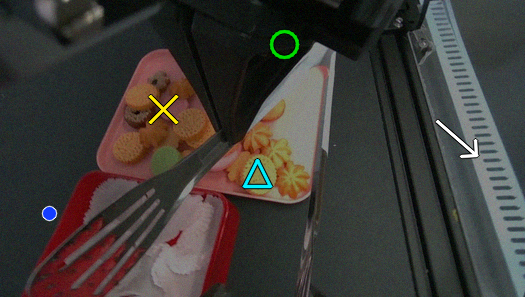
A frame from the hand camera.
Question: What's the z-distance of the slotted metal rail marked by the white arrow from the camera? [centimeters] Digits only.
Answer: 31.5

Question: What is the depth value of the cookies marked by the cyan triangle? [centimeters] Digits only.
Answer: 31.4

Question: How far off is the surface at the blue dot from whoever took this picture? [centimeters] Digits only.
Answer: 35.9

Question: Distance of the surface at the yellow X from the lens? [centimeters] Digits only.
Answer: 39.4

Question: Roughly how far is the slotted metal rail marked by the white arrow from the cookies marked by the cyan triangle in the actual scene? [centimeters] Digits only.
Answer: 26.1

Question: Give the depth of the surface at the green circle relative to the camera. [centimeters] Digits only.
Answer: 9.5

